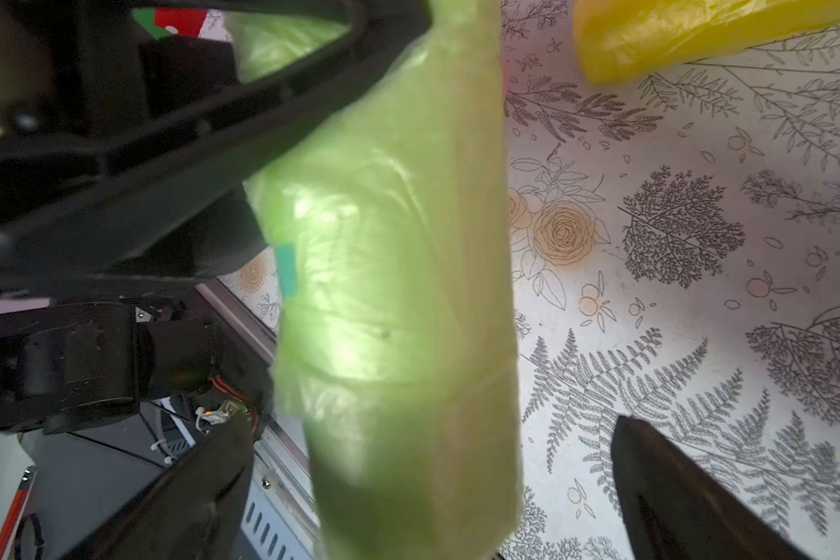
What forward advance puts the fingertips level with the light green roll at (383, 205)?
1.1 cm
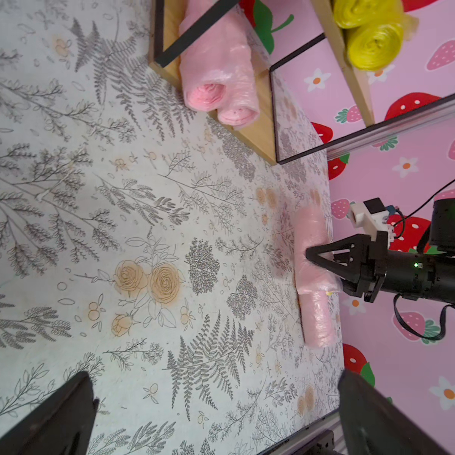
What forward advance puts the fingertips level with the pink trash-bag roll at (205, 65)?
26.1 cm
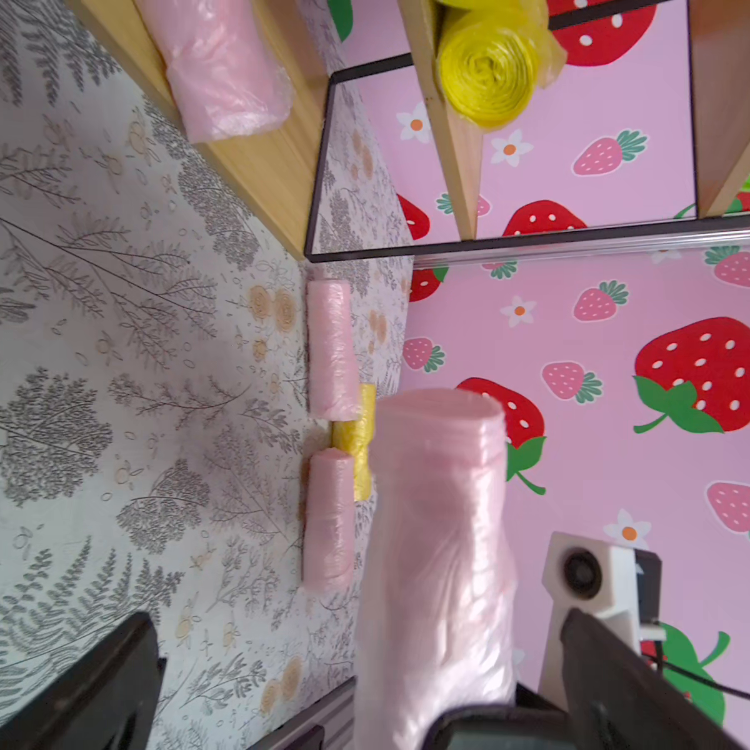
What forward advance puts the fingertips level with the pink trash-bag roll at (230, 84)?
23.0 cm
